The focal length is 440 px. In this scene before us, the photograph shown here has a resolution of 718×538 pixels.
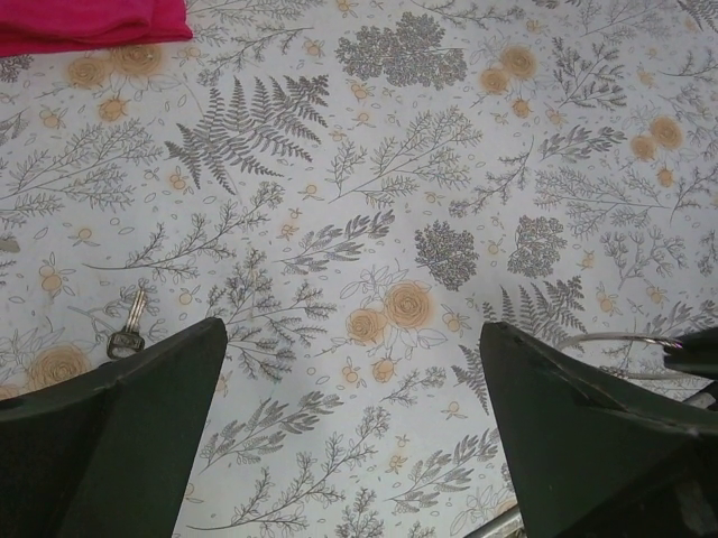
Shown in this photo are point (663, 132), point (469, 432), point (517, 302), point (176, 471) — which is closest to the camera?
point (176, 471)

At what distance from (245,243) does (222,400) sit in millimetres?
121

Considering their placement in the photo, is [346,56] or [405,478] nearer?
[405,478]

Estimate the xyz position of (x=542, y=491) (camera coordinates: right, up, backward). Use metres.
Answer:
(0.043, -0.052, -0.103)

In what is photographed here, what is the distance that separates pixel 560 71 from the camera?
1.502 feet

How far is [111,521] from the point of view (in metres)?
0.084

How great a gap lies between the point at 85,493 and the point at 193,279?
0.897 ft

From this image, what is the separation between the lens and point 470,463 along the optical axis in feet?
1.133

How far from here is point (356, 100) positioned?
39.9 centimetres

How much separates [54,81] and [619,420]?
1.436 feet

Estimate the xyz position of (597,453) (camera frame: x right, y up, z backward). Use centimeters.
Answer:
(4.3, -3.3, -7.9)

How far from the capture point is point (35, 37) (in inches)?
13.37

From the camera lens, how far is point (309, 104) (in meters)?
0.388

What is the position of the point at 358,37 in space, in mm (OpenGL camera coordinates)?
(-3, 228, -415)

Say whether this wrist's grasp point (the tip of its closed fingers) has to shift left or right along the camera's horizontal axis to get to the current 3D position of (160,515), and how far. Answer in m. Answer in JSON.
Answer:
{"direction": "left", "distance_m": 0.044}

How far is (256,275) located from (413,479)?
0.655 ft

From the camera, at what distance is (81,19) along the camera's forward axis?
339 mm

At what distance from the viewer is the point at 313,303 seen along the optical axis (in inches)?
13.73

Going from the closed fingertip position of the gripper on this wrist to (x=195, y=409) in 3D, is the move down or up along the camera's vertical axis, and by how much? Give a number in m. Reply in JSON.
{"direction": "down", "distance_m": 0.020}

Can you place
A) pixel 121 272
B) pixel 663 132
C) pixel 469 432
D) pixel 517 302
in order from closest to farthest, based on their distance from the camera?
pixel 121 272 → pixel 469 432 → pixel 517 302 → pixel 663 132

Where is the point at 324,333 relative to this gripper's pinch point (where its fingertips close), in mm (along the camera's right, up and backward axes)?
(-25, -28, -196)

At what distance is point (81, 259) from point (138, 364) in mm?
275

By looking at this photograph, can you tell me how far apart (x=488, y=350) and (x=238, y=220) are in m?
0.259

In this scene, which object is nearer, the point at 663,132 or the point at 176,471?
the point at 176,471

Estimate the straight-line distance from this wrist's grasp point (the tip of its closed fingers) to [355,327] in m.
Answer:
0.203

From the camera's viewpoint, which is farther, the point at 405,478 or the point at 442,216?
the point at 442,216

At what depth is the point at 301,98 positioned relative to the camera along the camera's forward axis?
388 millimetres
